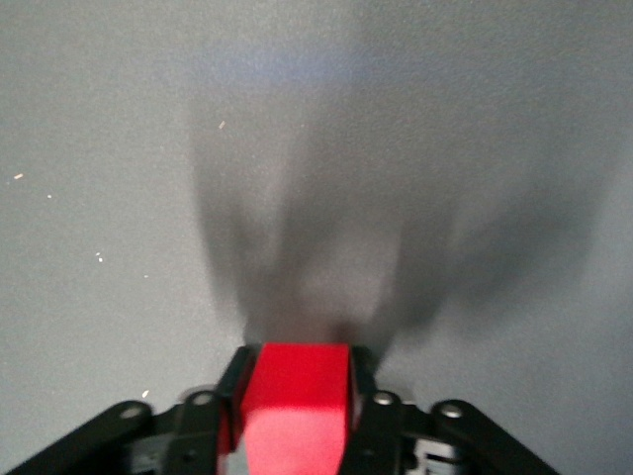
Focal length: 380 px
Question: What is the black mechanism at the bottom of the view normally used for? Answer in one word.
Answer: Gripping

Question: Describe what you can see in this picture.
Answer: A black gripper is holding a bright red block above a plain grey surface with a few tiny pale specks and soft shadows on it.

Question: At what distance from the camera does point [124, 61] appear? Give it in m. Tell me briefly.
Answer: The range from the camera to point [124, 61] is 0.124 m.

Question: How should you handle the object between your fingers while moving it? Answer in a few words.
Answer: Keep a firm, steady grip.

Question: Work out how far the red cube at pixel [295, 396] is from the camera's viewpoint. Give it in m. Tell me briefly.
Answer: Measured from the camera, the red cube at pixel [295, 396] is 0.125 m away.

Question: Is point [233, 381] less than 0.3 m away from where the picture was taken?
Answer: Yes.

